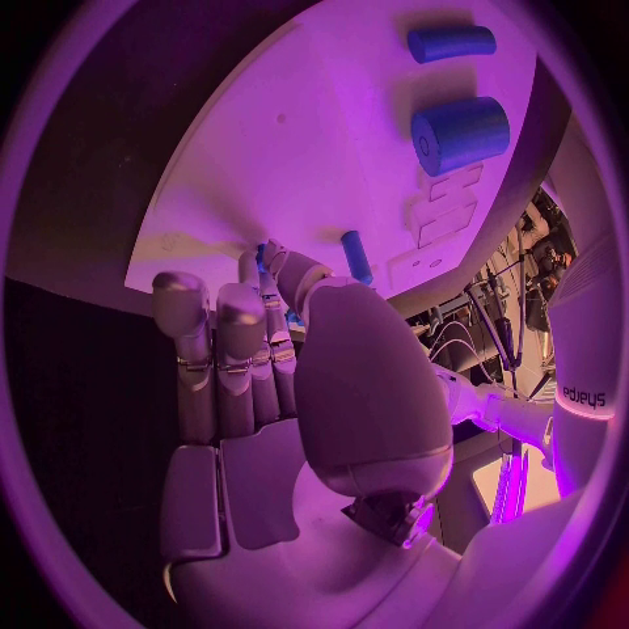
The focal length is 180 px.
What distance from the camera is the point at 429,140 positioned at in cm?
6.5

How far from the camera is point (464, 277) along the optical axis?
387mm

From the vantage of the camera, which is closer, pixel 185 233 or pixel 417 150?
pixel 417 150

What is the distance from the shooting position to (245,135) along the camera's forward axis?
0.229 ft

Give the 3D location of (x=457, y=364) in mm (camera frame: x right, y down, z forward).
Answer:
(1328, 366, 1218)

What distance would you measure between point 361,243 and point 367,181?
4.1cm

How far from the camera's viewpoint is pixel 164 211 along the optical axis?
0.087 m

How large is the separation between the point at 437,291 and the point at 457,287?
13.8cm

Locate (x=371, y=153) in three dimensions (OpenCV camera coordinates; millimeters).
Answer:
(40, -83, 92)

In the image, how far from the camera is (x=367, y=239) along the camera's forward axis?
172mm

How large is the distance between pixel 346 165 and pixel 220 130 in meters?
0.077

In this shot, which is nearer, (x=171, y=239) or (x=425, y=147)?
(x=425, y=147)

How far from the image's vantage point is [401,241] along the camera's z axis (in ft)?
0.613

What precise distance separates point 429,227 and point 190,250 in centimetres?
21.7

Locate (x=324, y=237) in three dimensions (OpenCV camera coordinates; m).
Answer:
(0.014, -0.057, 0.157)

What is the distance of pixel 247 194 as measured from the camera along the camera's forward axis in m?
0.101

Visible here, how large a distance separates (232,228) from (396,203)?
139 millimetres

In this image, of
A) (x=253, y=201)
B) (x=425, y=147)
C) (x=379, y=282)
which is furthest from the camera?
(x=379, y=282)

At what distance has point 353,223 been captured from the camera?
14.8 cm

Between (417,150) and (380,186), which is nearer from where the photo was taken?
(417,150)

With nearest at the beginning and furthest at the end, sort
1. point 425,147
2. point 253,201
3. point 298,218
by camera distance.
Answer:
1. point 425,147
2. point 253,201
3. point 298,218

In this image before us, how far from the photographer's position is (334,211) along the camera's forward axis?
13.2 centimetres

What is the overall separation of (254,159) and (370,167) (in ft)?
0.247
